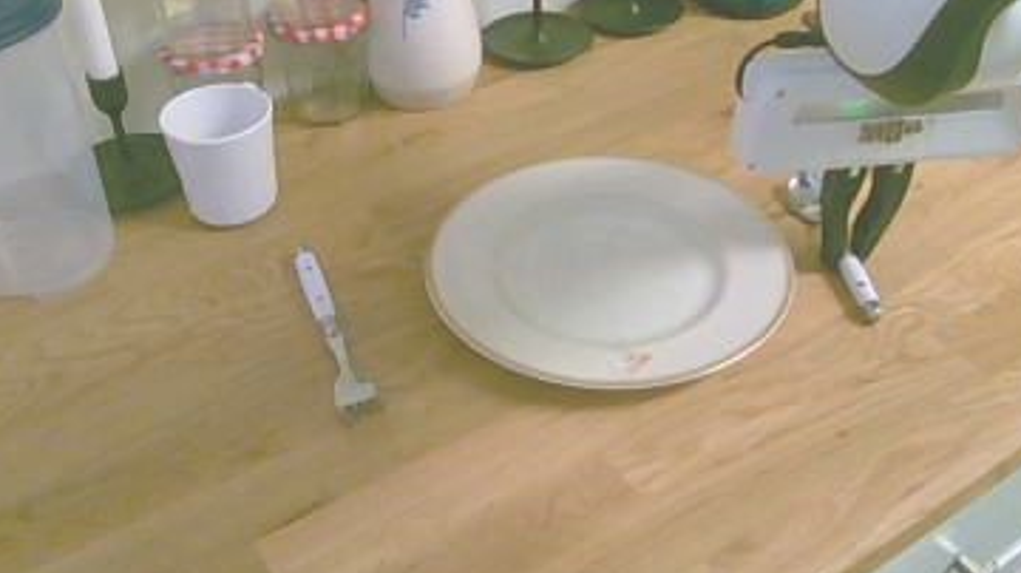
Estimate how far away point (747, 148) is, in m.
0.716
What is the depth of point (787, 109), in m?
0.700
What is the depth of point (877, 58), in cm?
53.4
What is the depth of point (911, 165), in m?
0.751
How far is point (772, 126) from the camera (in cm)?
70.7
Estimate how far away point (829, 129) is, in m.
0.714
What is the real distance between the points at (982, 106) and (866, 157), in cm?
7.9
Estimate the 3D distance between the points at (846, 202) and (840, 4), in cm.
24.9
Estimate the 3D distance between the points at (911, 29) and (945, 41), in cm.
1.6
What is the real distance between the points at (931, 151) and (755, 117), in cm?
12.9
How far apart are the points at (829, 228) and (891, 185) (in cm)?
5.1
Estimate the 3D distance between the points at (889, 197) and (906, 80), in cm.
24.9
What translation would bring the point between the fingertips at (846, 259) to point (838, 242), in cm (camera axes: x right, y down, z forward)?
-1.4, -1.3, -2.6
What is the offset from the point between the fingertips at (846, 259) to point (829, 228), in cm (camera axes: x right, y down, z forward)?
-2.2, -2.3, -3.5
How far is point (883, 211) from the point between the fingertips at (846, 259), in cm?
5.5
